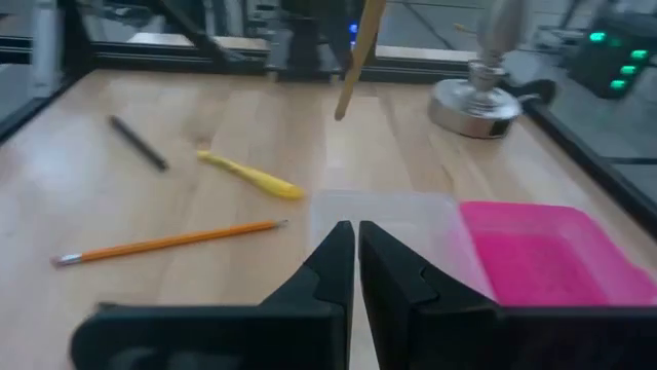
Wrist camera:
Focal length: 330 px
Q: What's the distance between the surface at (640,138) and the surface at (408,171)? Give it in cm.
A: It comes to 272.7 cm.
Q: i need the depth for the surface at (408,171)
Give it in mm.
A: The surface at (408,171) sits about 399 mm away.
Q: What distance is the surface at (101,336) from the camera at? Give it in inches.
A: About 1.3 in from the camera.
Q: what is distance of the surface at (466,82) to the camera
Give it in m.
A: That's 0.496 m.
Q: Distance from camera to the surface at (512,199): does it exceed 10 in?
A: Yep.
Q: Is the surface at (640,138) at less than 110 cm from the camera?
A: Nope.
